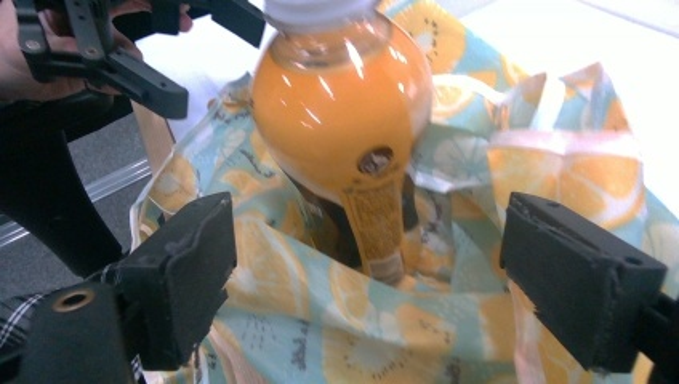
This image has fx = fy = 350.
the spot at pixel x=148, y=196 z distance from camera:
247 millimetres.
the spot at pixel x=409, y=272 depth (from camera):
186 millimetres.
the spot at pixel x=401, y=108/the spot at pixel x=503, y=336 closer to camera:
The spot at pixel x=401, y=108.
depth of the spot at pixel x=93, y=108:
327 millimetres.
